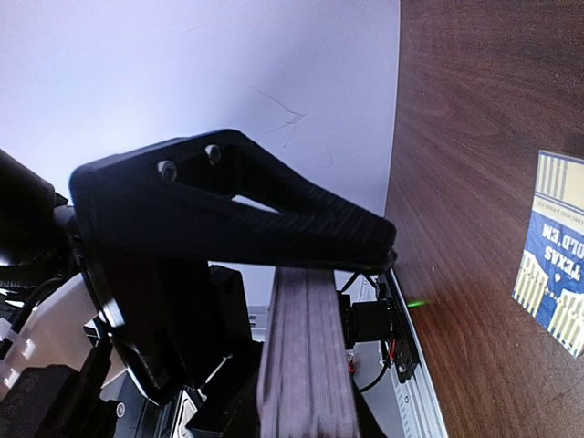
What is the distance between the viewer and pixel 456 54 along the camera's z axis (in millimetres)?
235

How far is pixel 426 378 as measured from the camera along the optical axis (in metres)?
0.316

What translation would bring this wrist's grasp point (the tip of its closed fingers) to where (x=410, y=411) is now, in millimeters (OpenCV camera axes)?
(153, 209, 252)

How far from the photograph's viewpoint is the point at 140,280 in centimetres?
9.3

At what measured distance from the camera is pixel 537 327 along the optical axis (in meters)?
0.148

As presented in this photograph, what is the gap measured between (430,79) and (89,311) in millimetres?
362

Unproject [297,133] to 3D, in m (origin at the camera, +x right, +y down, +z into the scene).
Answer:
(0.003, -0.141, 0.514)

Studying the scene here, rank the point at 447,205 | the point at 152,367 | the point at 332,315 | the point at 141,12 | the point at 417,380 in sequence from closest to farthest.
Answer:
the point at 332,315 < the point at 152,367 < the point at 447,205 < the point at 417,380 < the point at 141,12

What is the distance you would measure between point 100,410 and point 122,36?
0.554 meters

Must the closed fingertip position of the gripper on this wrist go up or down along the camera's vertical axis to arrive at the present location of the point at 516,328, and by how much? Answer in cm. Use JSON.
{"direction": "down", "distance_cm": 2.4}

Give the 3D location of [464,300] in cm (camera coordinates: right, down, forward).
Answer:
(15.5, 7.7, 24.9)

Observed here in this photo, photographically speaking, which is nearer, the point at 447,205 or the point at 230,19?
the point at 447,205

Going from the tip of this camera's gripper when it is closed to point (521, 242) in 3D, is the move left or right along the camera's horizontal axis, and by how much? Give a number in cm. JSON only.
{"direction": "right", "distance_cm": 15.2}

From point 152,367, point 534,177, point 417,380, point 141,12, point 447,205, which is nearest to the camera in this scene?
point 152,367

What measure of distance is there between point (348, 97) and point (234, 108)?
18.9 cm

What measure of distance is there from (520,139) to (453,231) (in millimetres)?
128

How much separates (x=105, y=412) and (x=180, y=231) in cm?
7.5

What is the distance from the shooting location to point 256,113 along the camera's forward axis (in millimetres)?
498

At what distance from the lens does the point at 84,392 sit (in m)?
0.069

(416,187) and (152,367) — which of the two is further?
(416,187)

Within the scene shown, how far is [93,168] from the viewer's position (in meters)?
0.069

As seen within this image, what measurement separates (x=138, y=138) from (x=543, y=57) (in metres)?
0.600

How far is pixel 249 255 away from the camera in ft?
0.233

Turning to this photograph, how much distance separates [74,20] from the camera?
0.380 metres

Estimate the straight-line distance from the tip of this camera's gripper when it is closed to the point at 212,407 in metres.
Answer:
0.061

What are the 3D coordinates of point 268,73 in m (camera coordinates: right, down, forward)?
(-0.044, -0.229, 0.458)

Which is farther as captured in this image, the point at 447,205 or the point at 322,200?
the point at 447,205
